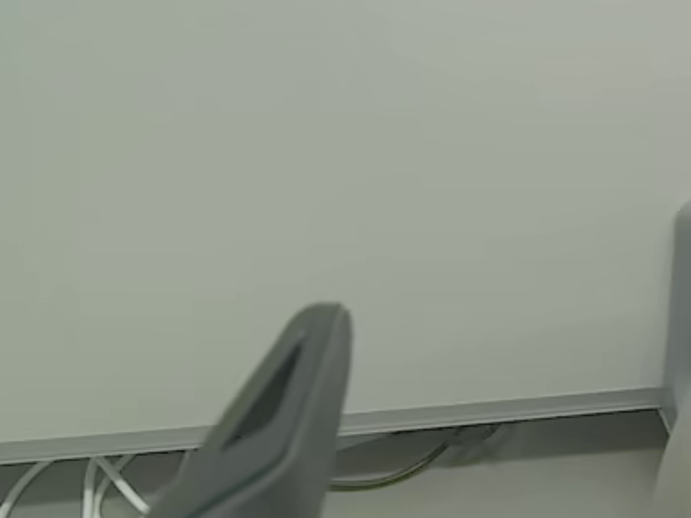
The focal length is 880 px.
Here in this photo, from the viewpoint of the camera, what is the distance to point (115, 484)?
73.9 cm

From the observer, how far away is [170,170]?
22.43 inches

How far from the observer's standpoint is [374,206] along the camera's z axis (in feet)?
1.882

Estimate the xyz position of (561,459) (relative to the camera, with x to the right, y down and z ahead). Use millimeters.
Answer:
(176, 167, 700)

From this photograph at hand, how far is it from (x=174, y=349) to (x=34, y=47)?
214 millimetres

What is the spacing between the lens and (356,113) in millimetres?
543

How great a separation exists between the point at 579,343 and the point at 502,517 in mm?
150

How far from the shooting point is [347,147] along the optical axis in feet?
1.819

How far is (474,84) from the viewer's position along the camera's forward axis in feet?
1.734

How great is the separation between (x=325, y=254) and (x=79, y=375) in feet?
0.646

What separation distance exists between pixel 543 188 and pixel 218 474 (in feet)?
1.643

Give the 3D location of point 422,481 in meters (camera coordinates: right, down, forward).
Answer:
(0.061, 0.180, 0.702)

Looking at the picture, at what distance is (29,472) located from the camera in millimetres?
768

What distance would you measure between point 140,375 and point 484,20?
0.342 m

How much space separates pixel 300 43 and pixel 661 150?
23.3 centimetres

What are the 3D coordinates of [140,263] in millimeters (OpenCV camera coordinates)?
(-129, 4, 603)

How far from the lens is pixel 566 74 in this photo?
0.521 meters

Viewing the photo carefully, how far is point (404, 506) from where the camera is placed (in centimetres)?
68.3
